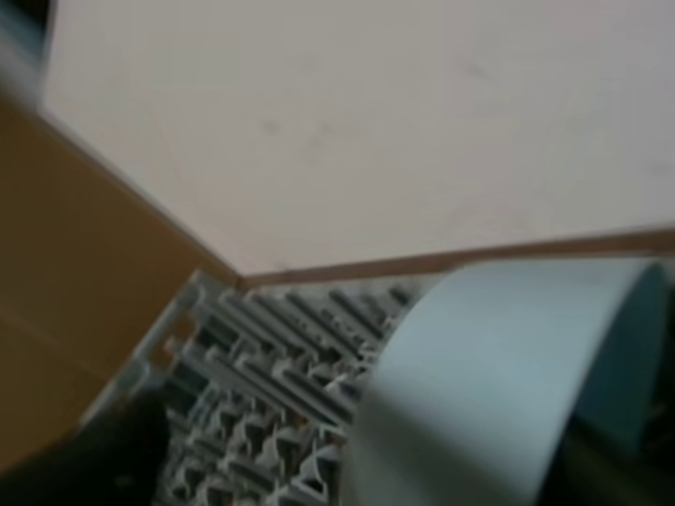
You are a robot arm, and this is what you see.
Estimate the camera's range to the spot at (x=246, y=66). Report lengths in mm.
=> About 317 mm.
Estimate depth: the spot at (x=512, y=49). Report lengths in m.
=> About 0.21 m.
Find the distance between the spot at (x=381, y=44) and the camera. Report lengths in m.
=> About 0.25 m.
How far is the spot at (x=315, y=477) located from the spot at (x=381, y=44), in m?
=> About 0.26 m.
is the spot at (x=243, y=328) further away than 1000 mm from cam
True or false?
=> False.
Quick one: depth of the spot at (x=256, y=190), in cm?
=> About 45 cm.
